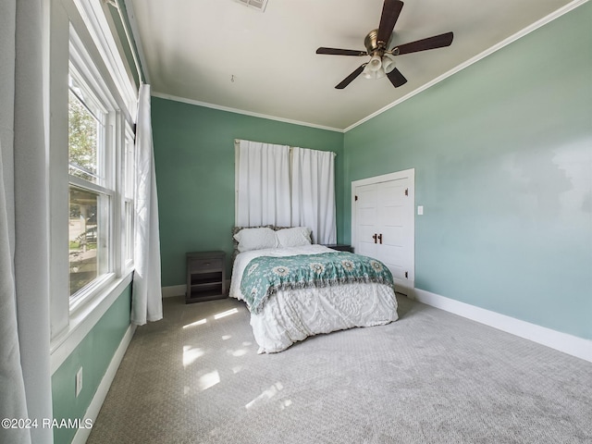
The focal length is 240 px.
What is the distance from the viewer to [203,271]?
3.20m

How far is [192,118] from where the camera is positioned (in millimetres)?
3568

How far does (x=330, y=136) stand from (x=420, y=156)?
1.88 metres

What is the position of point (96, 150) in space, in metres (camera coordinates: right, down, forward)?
(-1.42, -0.51, 1.70)

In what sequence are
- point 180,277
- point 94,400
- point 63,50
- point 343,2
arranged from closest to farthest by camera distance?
1. point 63,50
2. point 94,400
3. point 343,2
4. point 180,277

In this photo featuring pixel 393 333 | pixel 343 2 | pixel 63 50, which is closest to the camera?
pixel 63 50

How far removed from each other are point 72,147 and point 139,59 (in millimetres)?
1740

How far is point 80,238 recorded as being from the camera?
1460mm

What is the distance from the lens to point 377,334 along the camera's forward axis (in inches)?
89.4

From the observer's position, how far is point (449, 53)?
2525 mm

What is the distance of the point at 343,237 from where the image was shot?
15.3 feet

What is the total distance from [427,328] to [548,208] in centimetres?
152

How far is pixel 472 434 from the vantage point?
1.23 metres

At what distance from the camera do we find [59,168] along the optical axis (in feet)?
3.30

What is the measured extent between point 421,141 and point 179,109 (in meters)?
3.46

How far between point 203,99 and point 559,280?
14.9 ft

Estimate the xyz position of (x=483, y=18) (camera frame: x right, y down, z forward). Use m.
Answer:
(1.65, -1.79, 2.09)

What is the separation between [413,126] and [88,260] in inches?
150

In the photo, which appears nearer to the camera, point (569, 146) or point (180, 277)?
point (569, 146)

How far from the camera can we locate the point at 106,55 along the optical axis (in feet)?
5.02

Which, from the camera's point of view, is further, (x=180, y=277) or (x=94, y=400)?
(x=180, y=277)

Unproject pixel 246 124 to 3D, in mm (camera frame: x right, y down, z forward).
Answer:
(-812, -1601, 3895)

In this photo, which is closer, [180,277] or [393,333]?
[393,333]
